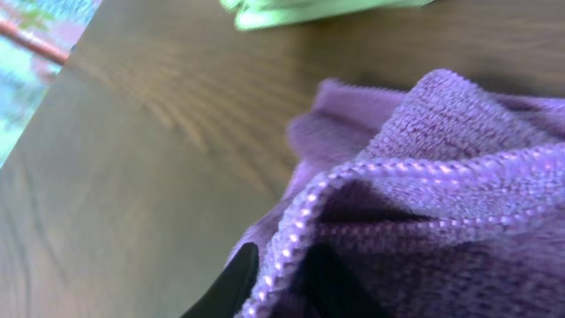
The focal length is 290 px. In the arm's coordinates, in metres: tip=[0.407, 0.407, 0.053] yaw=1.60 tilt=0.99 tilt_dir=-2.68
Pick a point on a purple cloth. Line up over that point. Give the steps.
Purple cloth: at (462, 204)
Spot straight below the gripper: (343, 272)
Offset right in the image ≈ 0.055 m
Offset up in the image ≈ 0.015 m
Image right, in the arm's axes = (cos(yaw), sin(yaw)) = (cos(1.60), sin(1.60)) = (-0.029, 1.000)
Image up, in the arm's axes = (-sin(yaw), cos(yaw)) = (-1.000, -0.029)
Move = offset right * image right + offset up * image up = 0.055 * (-0.029, 1.000) + 0.015 * (-1.000, -0.029) = (-0.017, 0.055) m
New position = tip + move = (0.407, 0.407) + (-0.017, 0.055) = (0.390, 0.462) m
Length of the move = sqrt((-0.017)^2 + 0.055^2) = 0.058 m
Lined up before moving (within 0.02 m)? 0.058 >= 0.02, so no
